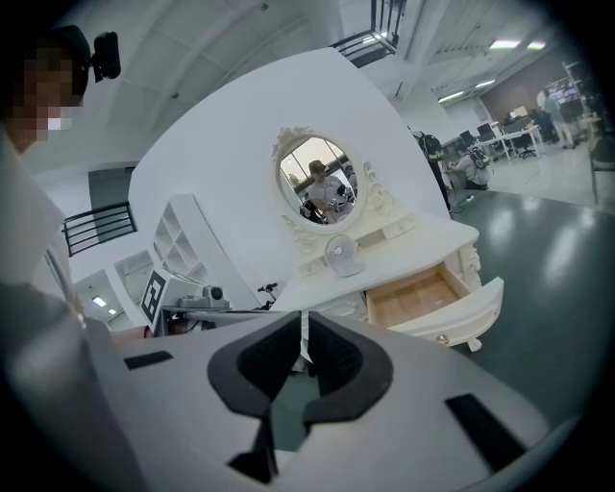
Is point (269, 165) farther from the camera than point (208, 273)? Return a boolean.
=> False
Is point (259, 156) farther from the camera than point (242, 255)? Return a boolean.
=> False
Is point (430, 278) farther from the camera than point (250, 270)? Return a boolean.
=> False
How far from the camera would you say point (312, 194) is in centimetres?
=> It's 89.6 centimetres away.
how far point (242, 255) from point (208, 273)
[centimetres]
=> Looks like 33.9 centimetres.
